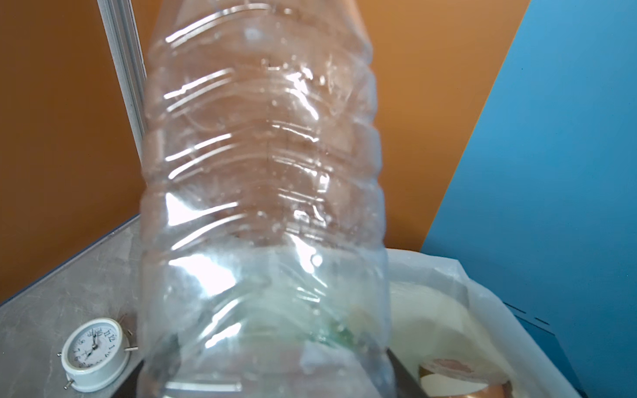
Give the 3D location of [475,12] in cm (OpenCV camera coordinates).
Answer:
(14.5, -16.6, 29.5)

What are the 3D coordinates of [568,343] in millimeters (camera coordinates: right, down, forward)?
(301, 165, 431)

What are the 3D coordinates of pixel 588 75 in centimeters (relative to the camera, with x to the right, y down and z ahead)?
(22.7, -10.1, 28.9)

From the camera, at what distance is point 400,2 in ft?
1.030

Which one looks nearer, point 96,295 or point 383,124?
point 383,124

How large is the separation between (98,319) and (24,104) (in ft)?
1.196

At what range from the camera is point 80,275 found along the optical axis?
52.1cm

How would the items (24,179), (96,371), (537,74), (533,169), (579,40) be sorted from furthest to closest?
(24,179)
(96,371)
(533,169)
(537,74)
(579,40)

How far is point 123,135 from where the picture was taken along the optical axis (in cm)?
60.0

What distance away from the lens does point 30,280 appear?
0.529 m

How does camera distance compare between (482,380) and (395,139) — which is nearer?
(482,380)

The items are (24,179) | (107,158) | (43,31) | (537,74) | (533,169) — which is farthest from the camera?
(107,158)

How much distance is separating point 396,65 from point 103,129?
23.13 inches

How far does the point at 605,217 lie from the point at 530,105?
0.421 ft

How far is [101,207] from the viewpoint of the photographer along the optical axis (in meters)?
0.615

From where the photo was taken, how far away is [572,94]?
0.301 metres

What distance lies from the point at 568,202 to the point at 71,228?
82.7 cm

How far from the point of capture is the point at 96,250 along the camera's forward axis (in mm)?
569

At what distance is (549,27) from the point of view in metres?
0.282

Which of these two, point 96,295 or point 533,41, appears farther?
point 96,295

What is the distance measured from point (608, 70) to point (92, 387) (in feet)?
2.220

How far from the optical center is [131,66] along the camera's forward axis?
541mm

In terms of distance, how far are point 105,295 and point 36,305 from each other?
120 millimetres
